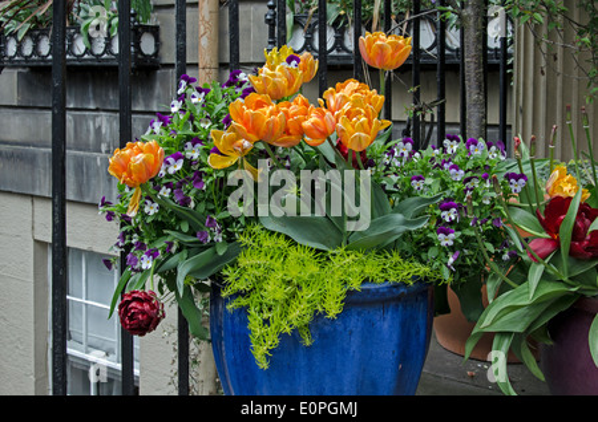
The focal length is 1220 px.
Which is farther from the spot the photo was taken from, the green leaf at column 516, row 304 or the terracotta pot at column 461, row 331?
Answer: The terracotta pot is more distant.
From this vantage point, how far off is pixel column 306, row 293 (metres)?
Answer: The camera is 2.01 m from pixel column 306, row 293.
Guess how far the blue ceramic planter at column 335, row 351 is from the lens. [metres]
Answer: Maybe 2.05 m.
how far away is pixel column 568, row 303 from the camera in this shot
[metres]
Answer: Maybe 2.12 m.
